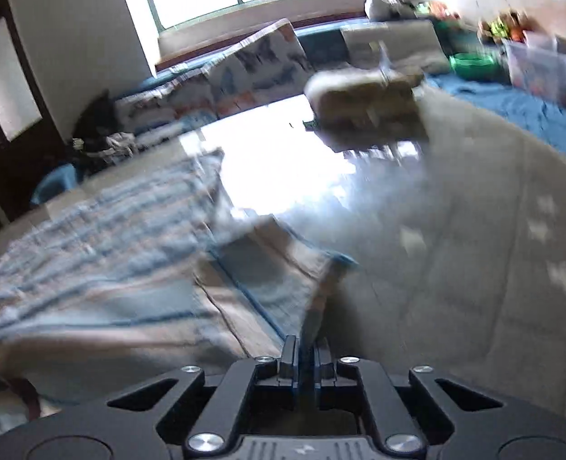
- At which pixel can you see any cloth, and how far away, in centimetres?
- (x=92, y=276), 30cm
